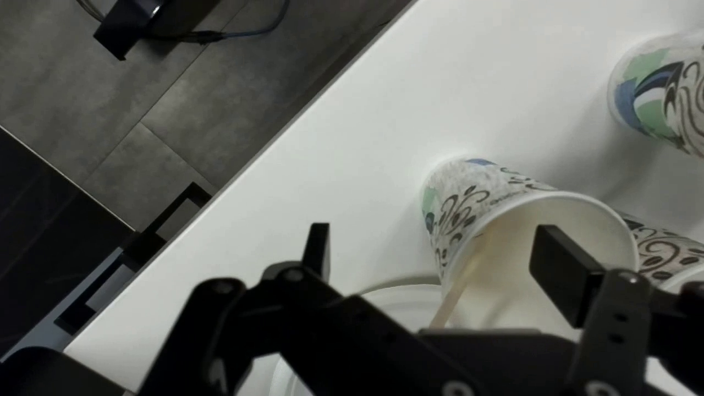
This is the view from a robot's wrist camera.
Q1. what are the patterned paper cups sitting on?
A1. a white tabletop

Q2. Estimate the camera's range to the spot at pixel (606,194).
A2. 293 mm

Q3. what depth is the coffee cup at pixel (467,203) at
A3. 196 mm

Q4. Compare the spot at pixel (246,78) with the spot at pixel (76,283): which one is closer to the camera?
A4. The spot at pixel (246,78)

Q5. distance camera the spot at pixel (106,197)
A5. 1158 mm

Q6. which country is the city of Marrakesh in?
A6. Morocco

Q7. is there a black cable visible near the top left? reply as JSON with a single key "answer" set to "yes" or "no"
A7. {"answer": "yes"}

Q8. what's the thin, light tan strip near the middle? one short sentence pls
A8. It looks like a wooden stir stick.

